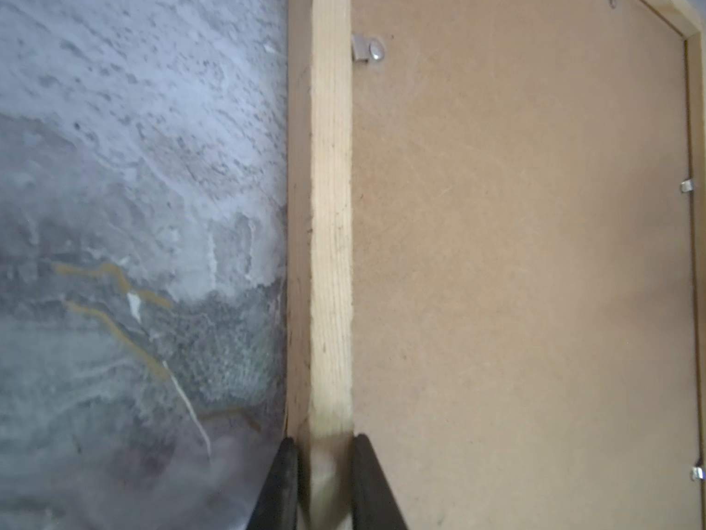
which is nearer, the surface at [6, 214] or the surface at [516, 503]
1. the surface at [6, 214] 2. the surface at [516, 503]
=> 1
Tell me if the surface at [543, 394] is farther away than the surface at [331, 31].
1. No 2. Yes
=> 2
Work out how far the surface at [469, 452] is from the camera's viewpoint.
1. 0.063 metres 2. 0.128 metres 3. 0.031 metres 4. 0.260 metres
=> 2
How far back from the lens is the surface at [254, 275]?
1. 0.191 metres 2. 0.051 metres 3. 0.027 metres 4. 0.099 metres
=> 4
